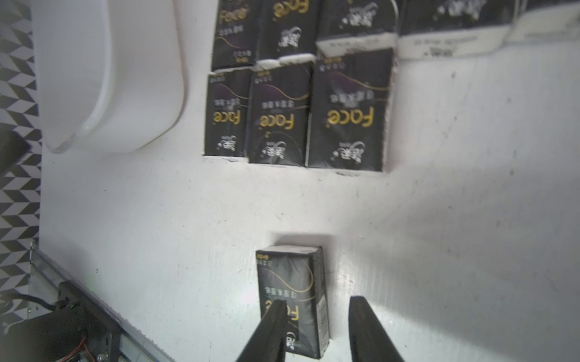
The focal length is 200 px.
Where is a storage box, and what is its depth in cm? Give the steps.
Pixel: (353, 79)
Opposite edges: (312, 105), (388, 111)
Size in pixels = √((388 − 312)² + (111 − 105)²) = 76 px
Actual size ≈ 4.2 cm
Depth = focal length × actual size / size in pixels = 200 × 4.2 / 76 = 11.1 cm
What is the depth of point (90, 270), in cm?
29.6
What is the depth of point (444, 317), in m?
0.111
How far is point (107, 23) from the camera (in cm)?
14.4
